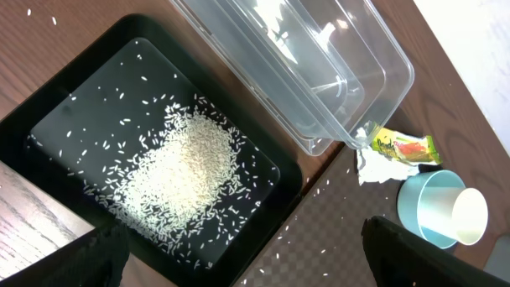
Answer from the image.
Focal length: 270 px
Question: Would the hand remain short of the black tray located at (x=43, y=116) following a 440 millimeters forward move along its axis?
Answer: No

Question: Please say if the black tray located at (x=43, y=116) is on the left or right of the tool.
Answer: Hmm, left.

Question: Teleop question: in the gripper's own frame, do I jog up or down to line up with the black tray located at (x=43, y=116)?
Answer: You'd move down.

